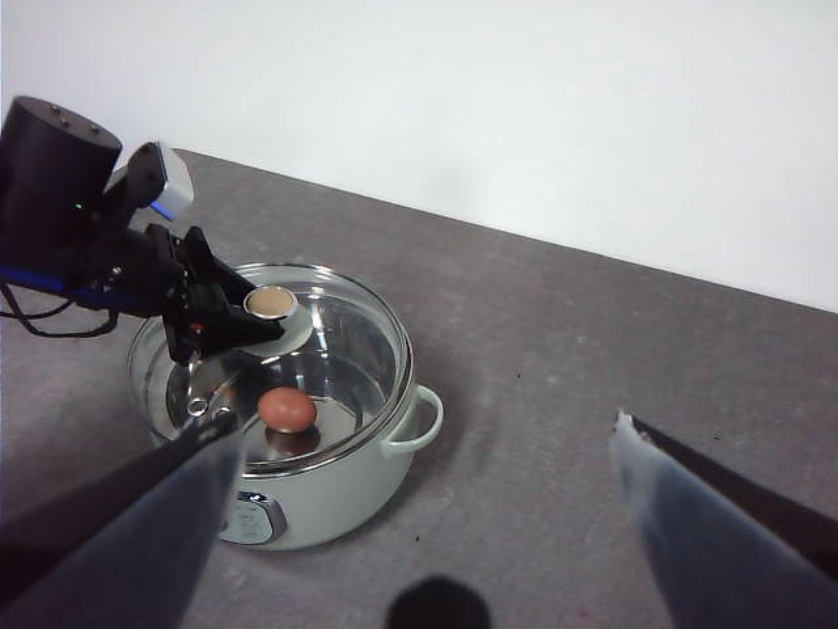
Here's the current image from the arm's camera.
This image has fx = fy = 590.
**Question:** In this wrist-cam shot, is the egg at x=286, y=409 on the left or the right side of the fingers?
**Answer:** Looks like left.

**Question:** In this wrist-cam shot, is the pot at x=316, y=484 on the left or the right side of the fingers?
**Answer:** Looks like left.

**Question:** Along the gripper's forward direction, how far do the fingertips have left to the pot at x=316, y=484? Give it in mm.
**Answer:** 271 mm from the fingertips.

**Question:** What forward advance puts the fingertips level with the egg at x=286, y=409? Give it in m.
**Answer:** 0.370 m in the pointing direction.

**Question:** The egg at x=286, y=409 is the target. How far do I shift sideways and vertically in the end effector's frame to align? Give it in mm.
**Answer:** Shift 134 mm to the left and 214 mm down.

